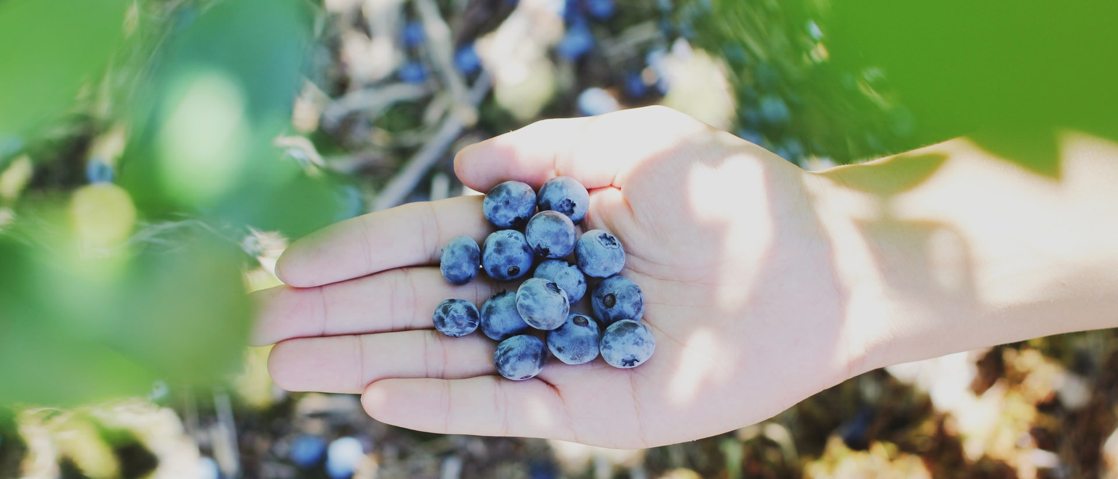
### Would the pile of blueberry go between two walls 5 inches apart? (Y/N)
Y

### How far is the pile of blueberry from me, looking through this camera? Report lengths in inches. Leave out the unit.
9.8

